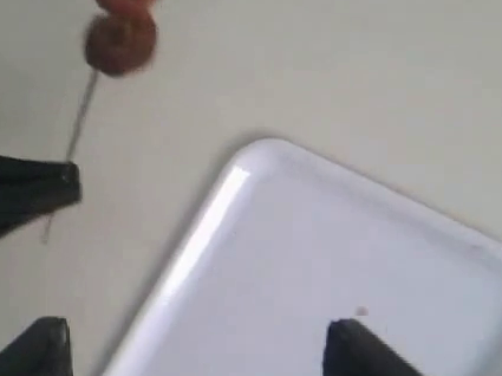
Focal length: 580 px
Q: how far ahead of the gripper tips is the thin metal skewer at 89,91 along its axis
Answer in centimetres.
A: 37.2cm
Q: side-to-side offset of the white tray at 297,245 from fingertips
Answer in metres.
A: 0.060m to the right
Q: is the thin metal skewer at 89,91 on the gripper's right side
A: no
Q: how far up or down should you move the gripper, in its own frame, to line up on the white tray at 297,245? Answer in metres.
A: 0.069m down
